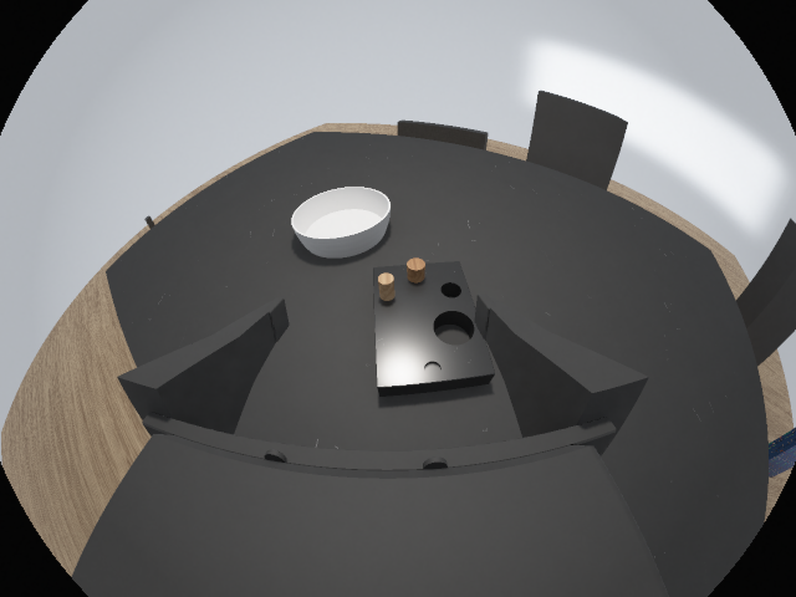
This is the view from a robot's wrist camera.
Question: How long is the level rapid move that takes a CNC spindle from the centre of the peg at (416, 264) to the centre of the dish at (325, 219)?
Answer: 167 mm

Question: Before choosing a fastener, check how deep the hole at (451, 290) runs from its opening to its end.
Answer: 20 mm

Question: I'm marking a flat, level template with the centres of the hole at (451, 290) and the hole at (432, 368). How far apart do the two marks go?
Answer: 96 mm

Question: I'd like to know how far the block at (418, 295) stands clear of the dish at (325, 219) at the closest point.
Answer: 52 mm

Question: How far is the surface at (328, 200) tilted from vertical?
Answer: 11°

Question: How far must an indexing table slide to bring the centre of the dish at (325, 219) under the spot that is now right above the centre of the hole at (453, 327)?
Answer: 244 mm

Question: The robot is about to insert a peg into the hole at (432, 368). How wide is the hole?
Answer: 15 mm

